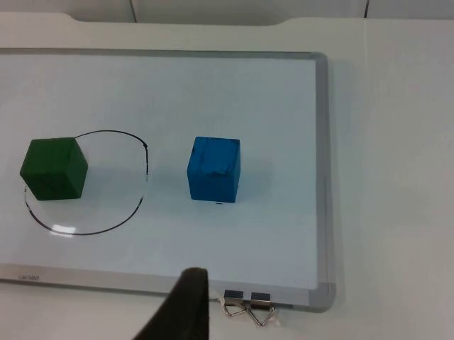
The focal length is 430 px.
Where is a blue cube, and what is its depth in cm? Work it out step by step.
Pixel: (214, 168)
Edge pixels: (211, 201), (216, 137)
Size in pixels = √((216 - 211)² + (201 - 137)²) = 64 px
Physical size ≈ 6.8 cm
Depth = focal length · physical size / size in pixels = 430 · 6.8 / 64 = 45.7 cm
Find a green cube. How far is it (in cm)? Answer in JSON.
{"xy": [54, 168], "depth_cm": 44.4}
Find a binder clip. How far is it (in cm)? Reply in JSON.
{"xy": [251, 307], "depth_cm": 39.2}
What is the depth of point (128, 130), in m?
0.548
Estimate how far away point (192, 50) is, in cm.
64.8
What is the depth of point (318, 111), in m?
0.546
